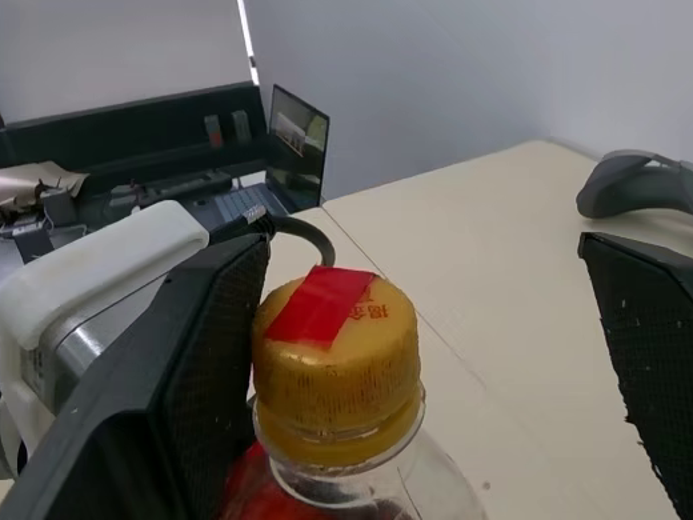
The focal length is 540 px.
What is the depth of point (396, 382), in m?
0.082
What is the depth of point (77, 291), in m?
0.126
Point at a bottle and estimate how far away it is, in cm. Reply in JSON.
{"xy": [345, 452], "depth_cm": 8.5}
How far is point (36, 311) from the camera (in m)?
0.122
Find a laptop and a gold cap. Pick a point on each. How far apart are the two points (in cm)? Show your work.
Laptop: at (297, 127), depth ≈ 101.5 cm
Gold cap: at (336, 406), depth ≈ 8.2 cm
Difference in the image plane ≈ 21.5 cm
Depth difference = 101.5 − 8.2 = 93.3 cm
Distance = √(difference in the image plane² + depth difference²) = √(21.5² + 93.3²) = 95.7 cm
